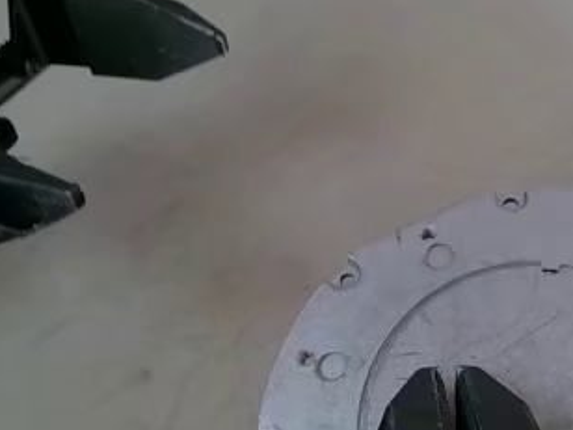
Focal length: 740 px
<question>Compute the depth of the point at column 339, row 175 in camera coordinates.</question>
<answer>~241mm</answer>
<question>What depth would a depth sensor at the camera report for the point at column 572, row 404?</question>
<answer>~102mm</answer>
<question>Taking the point at column 495, row 397 as the closer one, how much farther is the point at column 66, row 347?</question>
<answer>~171mm</answer>
<question>Kindly provide the distance between the point at column 495, row 397 and the point at column 66, row 347.</question>
<answer>~198mm</answer>
<question>Would you say the point at column 449, row 188 or the point at column 384, row 376 is farther from the camera?</question>
<answer>The point at column 449, row 188</answer>
<question>Estimate how far the point at column 572, row 404 lies from the point at column 384, row 376 in the physical scene.</question>
<answer>~29mm</answer>
<question>From this vantage point, how far off is the point at column 469, row 354?</question>
<answer>~112mm</answer>
